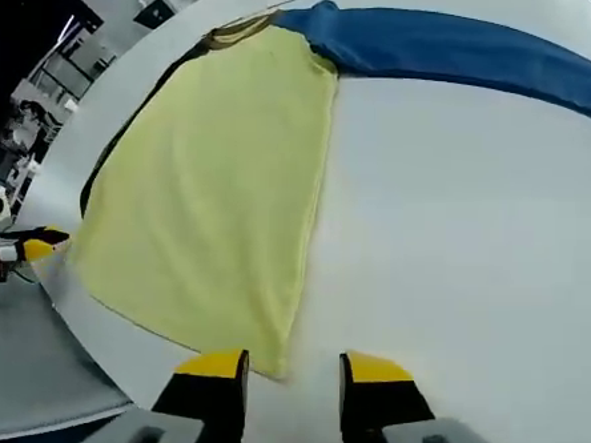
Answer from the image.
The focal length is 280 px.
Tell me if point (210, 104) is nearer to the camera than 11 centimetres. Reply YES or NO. NO
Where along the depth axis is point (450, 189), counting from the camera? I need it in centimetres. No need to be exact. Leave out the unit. 13
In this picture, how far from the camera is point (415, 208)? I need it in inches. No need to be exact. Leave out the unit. 5
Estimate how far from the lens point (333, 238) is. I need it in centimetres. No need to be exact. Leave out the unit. 15
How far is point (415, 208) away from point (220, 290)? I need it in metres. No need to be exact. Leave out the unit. 0.12
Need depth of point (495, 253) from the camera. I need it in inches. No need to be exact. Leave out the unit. 4
